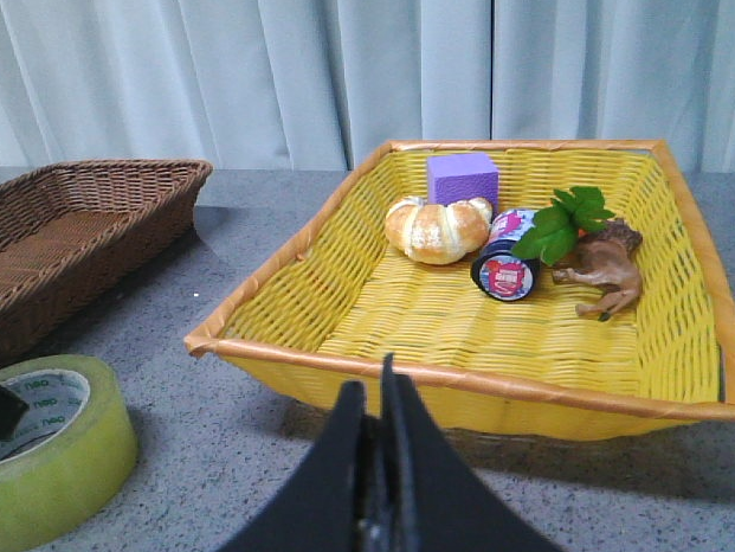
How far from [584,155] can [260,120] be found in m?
0.442

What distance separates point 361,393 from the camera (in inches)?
4.18

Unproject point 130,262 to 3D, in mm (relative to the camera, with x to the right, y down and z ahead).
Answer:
(-228, -13, 563)

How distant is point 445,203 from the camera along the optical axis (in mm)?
541

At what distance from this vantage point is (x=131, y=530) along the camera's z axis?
1.050 ft

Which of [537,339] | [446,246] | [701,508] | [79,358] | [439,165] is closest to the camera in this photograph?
[701,508]

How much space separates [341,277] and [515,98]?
0.358 metres

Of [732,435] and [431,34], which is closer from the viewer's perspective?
[732,435]

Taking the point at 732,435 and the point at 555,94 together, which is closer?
the point at 732,435

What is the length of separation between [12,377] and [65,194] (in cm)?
40.9

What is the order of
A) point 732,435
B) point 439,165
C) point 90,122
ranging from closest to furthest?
point 732,435 < point 439,165 < point 90,122

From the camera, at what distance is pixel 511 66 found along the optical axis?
2.214ft

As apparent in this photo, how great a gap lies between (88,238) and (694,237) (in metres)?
0.573

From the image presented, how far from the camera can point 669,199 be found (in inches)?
18.34

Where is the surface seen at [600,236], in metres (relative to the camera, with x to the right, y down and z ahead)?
(0.187, -0.032, 0.470)

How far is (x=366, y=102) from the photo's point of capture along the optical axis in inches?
29.59

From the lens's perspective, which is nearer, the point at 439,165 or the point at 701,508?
the point at 701,508

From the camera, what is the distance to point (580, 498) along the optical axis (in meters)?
0.309

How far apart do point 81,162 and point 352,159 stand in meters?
0.341

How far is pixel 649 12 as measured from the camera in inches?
24.23

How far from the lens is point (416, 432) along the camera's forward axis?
0.090m

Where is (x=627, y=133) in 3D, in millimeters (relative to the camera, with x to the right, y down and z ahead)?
(305, -167, 684)

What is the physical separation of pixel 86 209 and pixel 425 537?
74.6 centimetres
